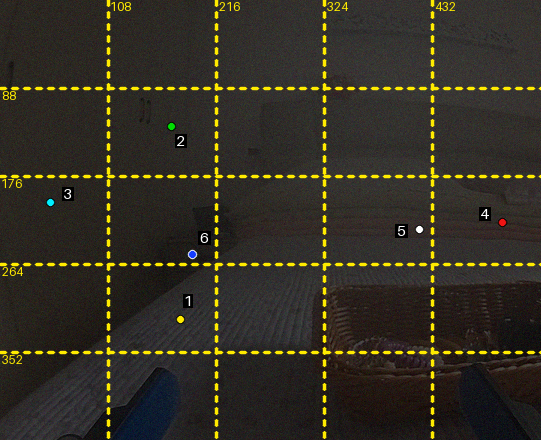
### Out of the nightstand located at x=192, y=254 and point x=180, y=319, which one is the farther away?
the nightstand located at x=192, y=254

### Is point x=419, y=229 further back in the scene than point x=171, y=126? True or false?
false

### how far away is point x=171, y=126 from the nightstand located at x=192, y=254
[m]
0.74 m

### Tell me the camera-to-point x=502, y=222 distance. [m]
1.06 m

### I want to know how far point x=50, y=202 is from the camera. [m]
1.03 m

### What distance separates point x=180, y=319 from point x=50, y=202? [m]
0.87 m

